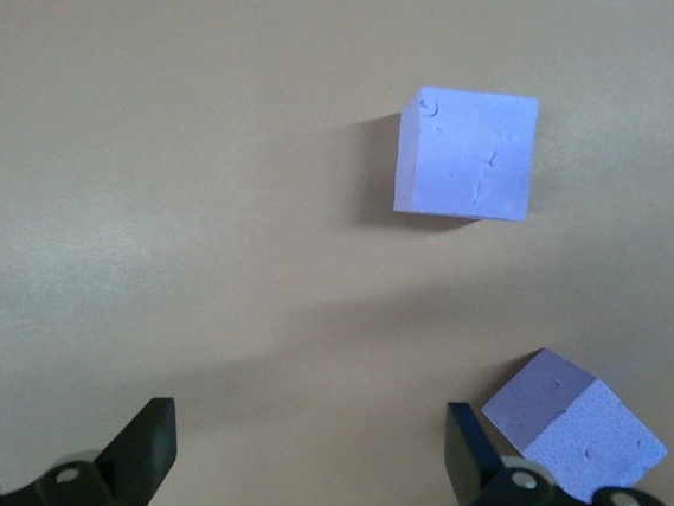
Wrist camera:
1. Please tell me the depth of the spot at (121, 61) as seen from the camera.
Close to 10.8 in.
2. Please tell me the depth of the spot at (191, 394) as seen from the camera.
Close to 11.4 in.
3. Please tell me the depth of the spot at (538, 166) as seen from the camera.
Close to 11.4 in.
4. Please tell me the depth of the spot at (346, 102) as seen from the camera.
Close to 11.1 in.
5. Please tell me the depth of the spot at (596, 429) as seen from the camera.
Close to 9.4 in.
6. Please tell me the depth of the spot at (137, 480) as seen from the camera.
Close to 4.8 in.
